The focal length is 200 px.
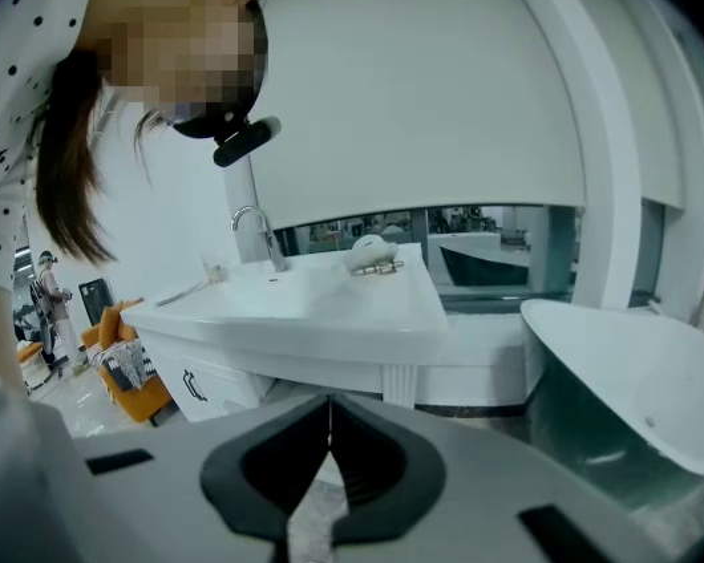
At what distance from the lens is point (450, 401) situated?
775 millimetres

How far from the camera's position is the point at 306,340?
24.7 cm

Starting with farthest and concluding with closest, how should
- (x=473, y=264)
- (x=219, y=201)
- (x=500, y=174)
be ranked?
(x=473, y=264) > (x=219, y=201) > (x=500, y=174)

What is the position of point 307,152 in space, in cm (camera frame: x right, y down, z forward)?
(-18.2, -55.9, 77.3)

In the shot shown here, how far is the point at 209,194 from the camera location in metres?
0.754

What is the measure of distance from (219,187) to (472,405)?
148.6cm

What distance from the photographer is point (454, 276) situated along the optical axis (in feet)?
4.566

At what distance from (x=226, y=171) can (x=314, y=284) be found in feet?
2.233

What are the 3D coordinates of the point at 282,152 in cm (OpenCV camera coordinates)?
(-30.3, -59.0, 79.4)

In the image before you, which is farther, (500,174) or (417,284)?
(500,174)

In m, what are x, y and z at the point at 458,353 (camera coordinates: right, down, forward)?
(0.417, 0.273, 0.706)

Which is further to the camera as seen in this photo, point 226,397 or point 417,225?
point 417,225

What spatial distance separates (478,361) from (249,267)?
3.320 feet

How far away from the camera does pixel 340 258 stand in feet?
2.229

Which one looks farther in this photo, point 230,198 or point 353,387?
point 230,198

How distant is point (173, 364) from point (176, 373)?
0.048 metres

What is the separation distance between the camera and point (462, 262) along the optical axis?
1.315 m

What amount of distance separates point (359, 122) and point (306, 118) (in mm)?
235

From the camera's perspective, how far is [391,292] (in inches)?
13.93

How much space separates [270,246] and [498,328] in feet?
3.188

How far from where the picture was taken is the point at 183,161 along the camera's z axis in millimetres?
732

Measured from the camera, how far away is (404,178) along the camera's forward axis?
0.725 metres

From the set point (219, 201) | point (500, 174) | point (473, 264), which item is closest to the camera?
point (500, 174)
